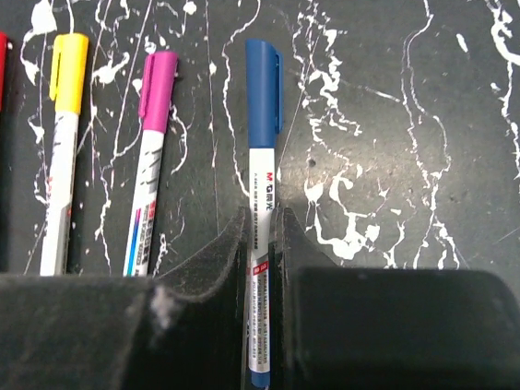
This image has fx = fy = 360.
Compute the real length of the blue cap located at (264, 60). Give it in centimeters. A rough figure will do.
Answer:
4
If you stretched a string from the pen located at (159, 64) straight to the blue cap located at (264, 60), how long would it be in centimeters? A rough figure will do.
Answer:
7
